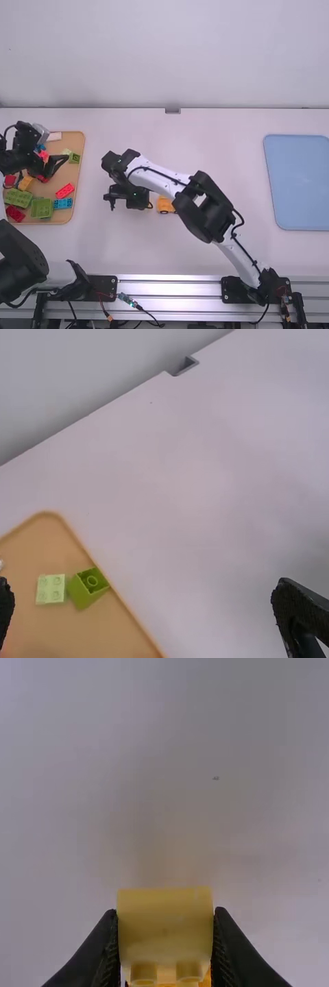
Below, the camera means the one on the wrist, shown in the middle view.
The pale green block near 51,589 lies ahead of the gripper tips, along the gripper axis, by 162mm.
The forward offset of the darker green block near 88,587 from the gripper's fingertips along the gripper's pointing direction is 159mm.
